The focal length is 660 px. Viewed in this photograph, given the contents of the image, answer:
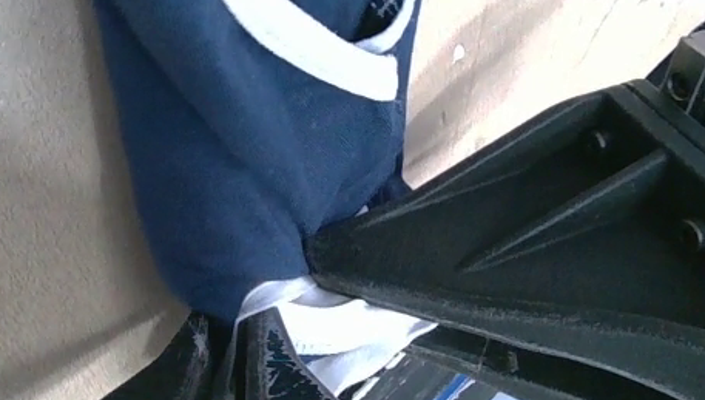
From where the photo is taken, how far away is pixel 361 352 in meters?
0.178

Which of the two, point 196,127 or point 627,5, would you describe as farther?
point 627,5

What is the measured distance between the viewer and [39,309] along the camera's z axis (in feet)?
0.399

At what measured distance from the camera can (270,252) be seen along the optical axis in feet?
0.460

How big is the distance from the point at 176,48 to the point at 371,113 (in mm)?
58

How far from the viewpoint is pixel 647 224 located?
0.492 ft

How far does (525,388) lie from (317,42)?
0.293ft

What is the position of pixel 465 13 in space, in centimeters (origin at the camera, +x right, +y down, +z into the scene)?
(3.1, -5.2, 18.9)

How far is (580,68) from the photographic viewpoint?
10.71 inches

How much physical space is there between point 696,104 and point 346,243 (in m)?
0.081

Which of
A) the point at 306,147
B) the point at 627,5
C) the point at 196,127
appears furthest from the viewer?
the point at 627,5

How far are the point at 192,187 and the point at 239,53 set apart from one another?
0.086 ft

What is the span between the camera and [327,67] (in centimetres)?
13.6

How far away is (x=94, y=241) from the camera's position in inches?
4.91

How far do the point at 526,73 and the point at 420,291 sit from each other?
12.2 centimetres

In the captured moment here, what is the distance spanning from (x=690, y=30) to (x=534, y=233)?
0.887 feet

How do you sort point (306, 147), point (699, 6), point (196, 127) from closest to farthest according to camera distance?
point (196, 127) < point (306, 147) < point (699, 6)

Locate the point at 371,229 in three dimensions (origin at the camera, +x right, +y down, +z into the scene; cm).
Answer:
(0.4, 0.7, 15.5)

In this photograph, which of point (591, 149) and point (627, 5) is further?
point (627, 5)

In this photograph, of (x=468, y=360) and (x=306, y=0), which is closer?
(x=306, y=0)

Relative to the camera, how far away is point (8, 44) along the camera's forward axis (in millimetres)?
96

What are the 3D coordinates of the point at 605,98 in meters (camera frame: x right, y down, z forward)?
(0.057, -0.023, 0.158)

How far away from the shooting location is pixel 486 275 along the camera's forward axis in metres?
0.145
